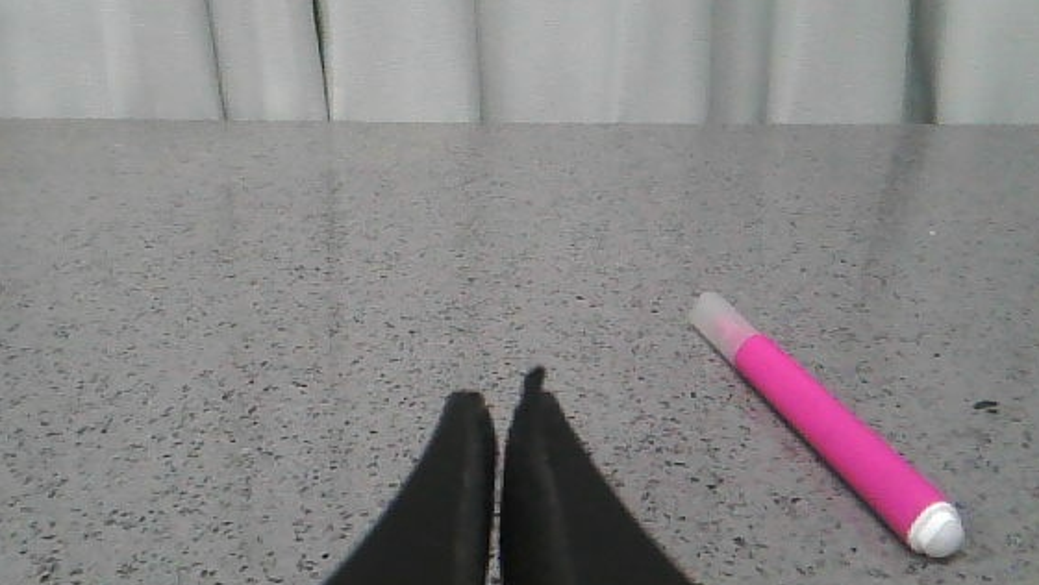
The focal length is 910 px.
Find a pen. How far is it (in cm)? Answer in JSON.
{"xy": [913, 508], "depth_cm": 23.6}
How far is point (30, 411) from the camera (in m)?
0.306
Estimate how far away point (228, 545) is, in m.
0.245
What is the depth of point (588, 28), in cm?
61.2
